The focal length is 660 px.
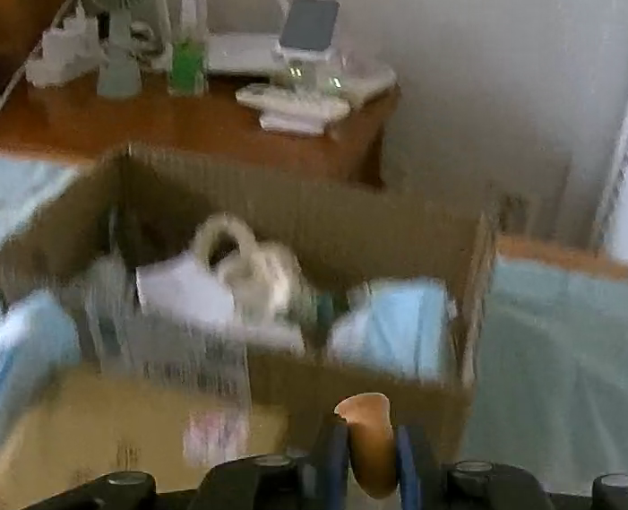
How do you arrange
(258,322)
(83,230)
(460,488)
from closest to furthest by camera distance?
1. (460,488)
2. (258,322)
3. (83,230)

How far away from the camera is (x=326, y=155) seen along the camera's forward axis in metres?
0.71

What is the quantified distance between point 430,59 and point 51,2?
0.58m

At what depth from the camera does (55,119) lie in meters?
0.76

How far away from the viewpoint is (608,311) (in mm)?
398

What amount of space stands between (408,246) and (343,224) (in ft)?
0.12

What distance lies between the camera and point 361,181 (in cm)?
86.7

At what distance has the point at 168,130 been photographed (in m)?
0.74

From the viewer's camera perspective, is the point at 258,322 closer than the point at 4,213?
Yes

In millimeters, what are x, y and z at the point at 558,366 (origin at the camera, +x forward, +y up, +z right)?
(346, -61, 133)

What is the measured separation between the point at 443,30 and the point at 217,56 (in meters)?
0.32

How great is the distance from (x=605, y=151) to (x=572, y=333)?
2.040ft

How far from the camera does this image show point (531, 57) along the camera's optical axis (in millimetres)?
888

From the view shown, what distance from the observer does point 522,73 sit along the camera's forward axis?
90.4 centimetres

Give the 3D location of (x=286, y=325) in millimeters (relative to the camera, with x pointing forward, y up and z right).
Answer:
(304, -32, -13)

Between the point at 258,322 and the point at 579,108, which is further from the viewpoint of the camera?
the point at 579,108

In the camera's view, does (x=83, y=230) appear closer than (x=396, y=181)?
Yes

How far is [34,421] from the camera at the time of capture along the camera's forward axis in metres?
0.22

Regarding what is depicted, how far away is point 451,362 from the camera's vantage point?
292 mm

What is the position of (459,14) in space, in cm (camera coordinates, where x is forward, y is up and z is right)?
(89.0, 34.2, 20.0)

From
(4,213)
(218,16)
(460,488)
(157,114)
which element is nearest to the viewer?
(460,488)

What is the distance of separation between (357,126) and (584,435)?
0.56m

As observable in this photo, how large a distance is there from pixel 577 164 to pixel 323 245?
0.68 meters
